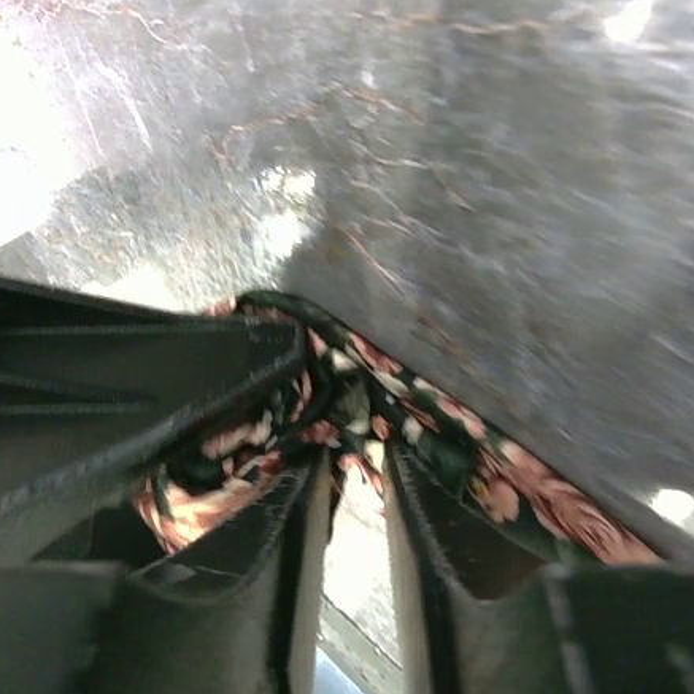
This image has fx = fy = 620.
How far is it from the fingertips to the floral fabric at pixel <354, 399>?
14 millimetres
